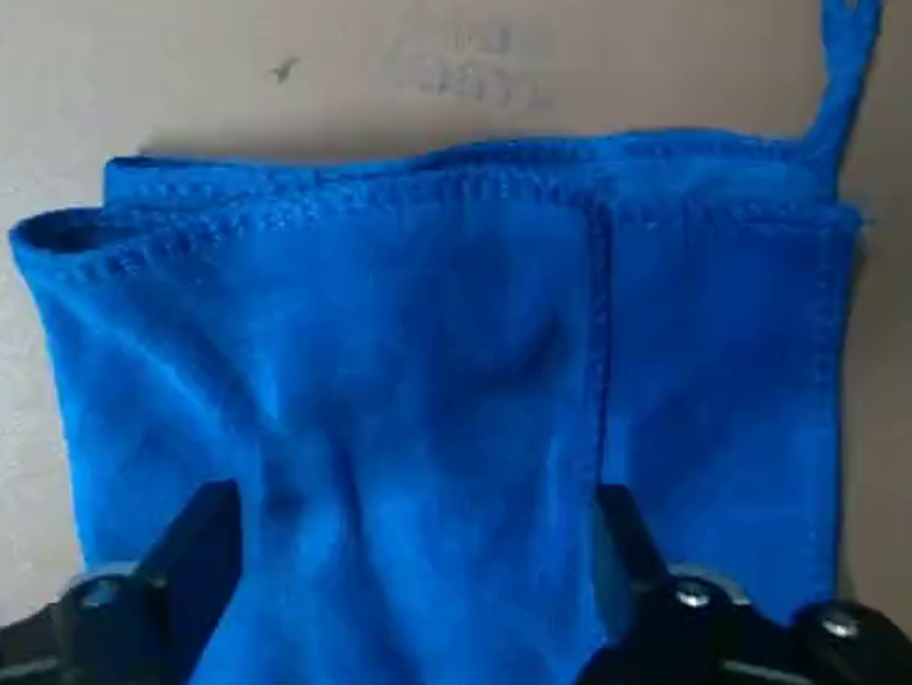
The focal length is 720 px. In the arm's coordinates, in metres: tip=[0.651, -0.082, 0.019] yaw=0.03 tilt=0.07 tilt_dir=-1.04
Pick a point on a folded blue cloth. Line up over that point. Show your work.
Folded blue cloth: at (418, 359)
Spot straight below the gripper: (419, 500)
Offset right in the picture: about 0.001 m
Offset up in the picture: about 0.033 m
Picture right, in the arm's axes = (cos(yaw), sin(yaw)) = (cos(0.03), sin(0.03)) = (1.000, 0.030)
Picture up, in the arm's axes = (-sin(yaw), cos(yaw)) = (-0.030, 1.000)
Move = offset right * picture right + offset up * picture up = 0.001 * (1.000, 0.030) + 0.033 * (-0.030, 1.000) = (0.000, 0.033) m
Goal = tip + move = (0.651, -0.082) + (0.000, 0.033) = (0.651, -0.049) m
Distance to move = sqrt(0.000^2 + 0.033^2) = 0.033 m
Lined up before the move (within 0.02 m)? 0.033 >= 0.02, so no
